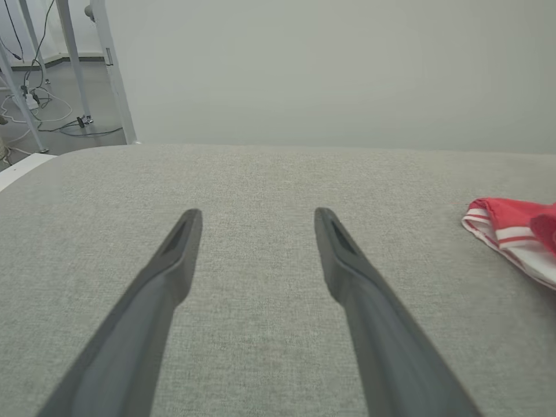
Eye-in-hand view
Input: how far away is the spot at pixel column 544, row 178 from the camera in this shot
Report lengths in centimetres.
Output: 37.8 centimetres from the camera.
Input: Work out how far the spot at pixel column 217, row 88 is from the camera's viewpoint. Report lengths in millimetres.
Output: The depth is 591 millimetres.
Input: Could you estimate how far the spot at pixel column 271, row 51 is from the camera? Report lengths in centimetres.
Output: It's 54.4 centimetres away.
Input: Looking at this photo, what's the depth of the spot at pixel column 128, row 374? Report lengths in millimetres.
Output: Roughly 54 millimetres from the viewpoint.
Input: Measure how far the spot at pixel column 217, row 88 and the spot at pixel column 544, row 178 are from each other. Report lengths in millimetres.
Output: roughly 560 millimetres
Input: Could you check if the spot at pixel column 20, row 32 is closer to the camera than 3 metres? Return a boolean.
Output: true
